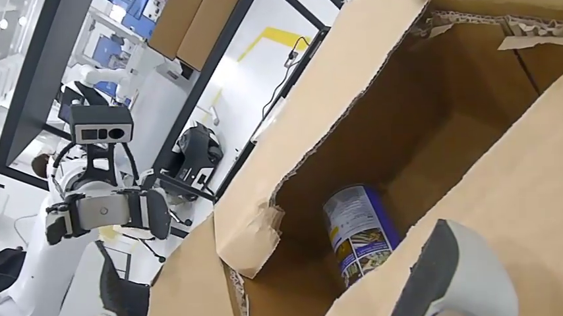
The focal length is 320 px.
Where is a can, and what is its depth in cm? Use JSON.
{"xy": [361, 233], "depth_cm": 29.2}
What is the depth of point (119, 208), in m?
0.38
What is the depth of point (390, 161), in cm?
34.5
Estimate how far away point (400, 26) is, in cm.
19.3
